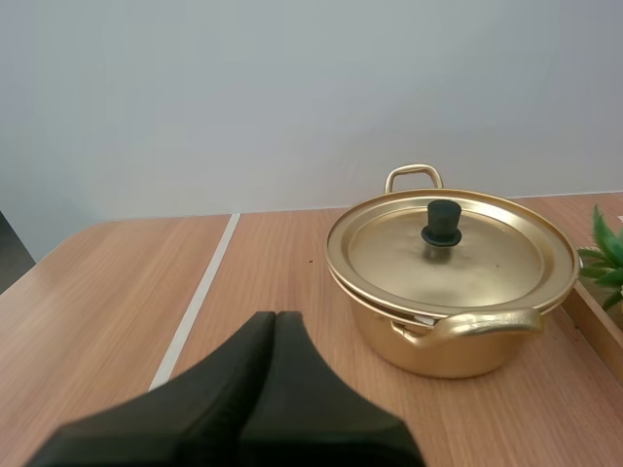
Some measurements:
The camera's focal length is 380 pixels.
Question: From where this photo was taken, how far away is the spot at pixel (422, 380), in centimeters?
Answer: 26.0 cm from the camera.

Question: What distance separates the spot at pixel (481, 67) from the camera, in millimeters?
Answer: Its depth is about 393 mm.

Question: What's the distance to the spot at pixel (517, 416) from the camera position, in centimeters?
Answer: 23.2 cm from the camera.

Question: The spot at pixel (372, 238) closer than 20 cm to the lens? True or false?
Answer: false

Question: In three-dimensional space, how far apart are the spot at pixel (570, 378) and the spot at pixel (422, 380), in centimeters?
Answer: About 9.8 cm, straight-line.

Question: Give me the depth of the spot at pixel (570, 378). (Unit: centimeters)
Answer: Roughly 25.1 cm.

